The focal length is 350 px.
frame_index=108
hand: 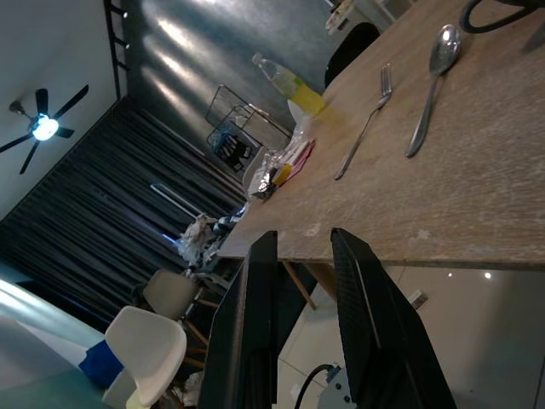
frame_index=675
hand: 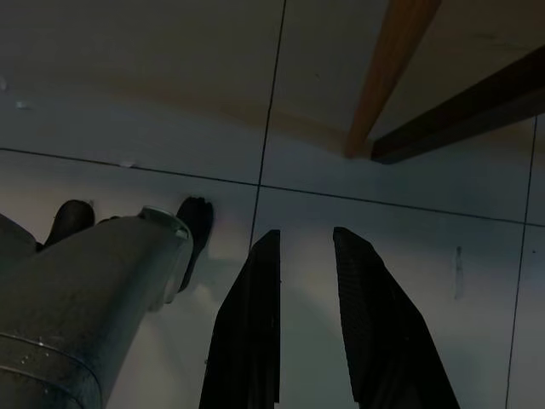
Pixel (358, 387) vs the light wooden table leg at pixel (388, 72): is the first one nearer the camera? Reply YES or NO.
YES.

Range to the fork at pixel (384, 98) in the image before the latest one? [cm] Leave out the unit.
51

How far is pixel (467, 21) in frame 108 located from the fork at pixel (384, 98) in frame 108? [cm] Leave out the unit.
20

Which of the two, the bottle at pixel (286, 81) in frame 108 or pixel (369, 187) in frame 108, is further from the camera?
bottle at pixel (286, 81) in frame 108

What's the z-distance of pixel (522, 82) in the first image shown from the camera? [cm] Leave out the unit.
24

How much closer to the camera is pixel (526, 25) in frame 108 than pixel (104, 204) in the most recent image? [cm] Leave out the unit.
38

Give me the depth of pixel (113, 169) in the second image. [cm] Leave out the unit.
67

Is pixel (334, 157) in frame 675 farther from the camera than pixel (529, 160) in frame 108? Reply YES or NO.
YES.

